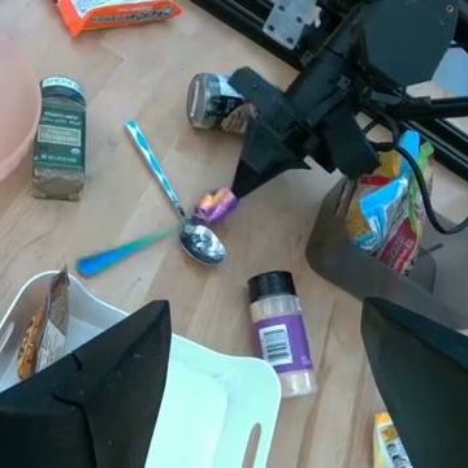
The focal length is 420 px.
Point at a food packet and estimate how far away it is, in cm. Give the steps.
Position in the image: (115, 18)
Edge pixels: (63, 18), (167, 18)
Size in pixels = 167 - 63 = 104 px
True size: about 12.5 cm
Distance = focal length * true size / size in pixels = 420 * 12.5 / 104 = 50.5 cm
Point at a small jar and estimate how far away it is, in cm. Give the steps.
Position in the image: (274, 300)
Edge pixels: (267, 273), (293, 395)
Size in pixels = sqrt((293 - 267)^2 + (395 - 273)^2) = 125 px
True size: about 10.8 cm
Distance = focal length * true size / size in pixels = 420 * 10.8 / 125 = 36.3 cm
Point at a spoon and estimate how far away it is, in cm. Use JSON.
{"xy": [202, 245], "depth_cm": 40.3}
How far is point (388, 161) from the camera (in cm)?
40.7
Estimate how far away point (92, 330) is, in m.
0.348
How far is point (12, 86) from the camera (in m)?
0.364
